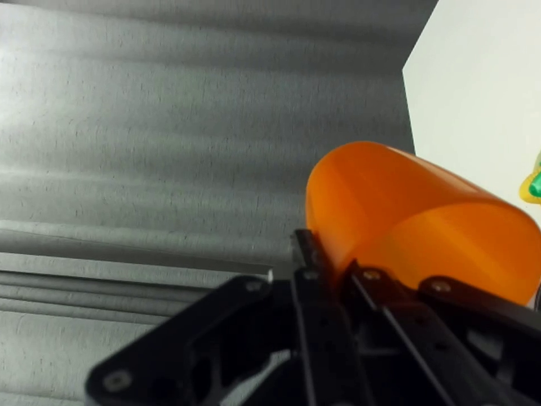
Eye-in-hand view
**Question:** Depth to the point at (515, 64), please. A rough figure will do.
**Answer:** About 0.56 metres

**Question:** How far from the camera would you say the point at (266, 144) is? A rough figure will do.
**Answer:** About 1.20 metres

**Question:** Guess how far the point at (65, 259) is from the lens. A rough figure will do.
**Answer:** About 1.01 metres

